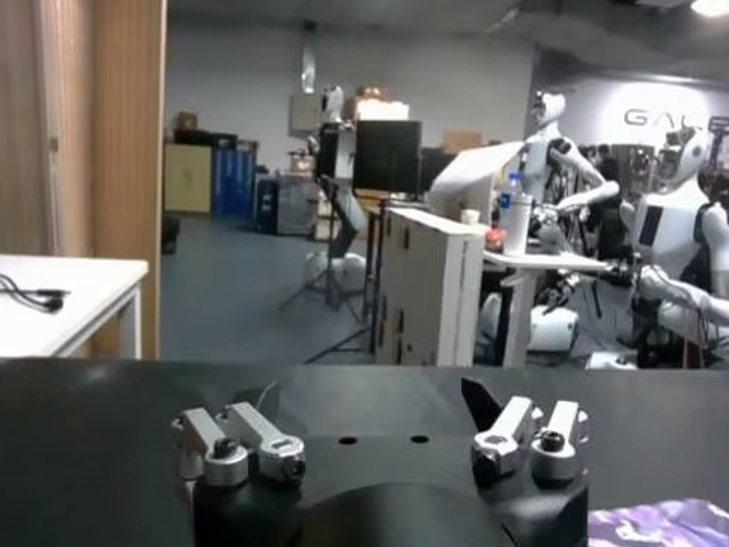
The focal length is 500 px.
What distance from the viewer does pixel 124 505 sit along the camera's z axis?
13.46 inches

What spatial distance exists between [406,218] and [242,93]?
14.733 ft

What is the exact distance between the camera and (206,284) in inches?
125.49

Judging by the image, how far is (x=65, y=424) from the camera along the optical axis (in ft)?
1.37

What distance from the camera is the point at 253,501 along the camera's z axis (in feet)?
0.46

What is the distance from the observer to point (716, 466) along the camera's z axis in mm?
456

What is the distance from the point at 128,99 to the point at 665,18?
192.67 inches

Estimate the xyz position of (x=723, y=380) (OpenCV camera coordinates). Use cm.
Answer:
(45.6, 13.6, 63.0)

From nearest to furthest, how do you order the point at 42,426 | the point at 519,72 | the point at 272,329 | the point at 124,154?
the point at 42,426
the point at 124,154
the point at 272,329
the point at 519,72

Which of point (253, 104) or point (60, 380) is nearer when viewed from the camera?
point (60, 380)

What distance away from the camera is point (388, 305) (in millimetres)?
1928

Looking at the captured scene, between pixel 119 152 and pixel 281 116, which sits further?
pixel 281 116

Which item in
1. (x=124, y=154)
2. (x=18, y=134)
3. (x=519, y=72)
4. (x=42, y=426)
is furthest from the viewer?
(x=519, y=72)

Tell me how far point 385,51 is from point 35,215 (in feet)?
14.78

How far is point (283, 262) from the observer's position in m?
3.83

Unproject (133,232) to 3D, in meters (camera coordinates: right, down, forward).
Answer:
(-0.974, -0.173, 2.048)

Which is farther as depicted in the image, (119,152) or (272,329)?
(272,329)

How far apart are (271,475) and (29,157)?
1.89 metres

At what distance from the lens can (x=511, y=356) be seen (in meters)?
1.70

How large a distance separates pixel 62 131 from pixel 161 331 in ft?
3.58

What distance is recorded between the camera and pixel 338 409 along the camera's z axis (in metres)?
0.48

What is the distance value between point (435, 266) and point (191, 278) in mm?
2301

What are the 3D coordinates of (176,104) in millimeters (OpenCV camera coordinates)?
(-2122, -1905, 5505)
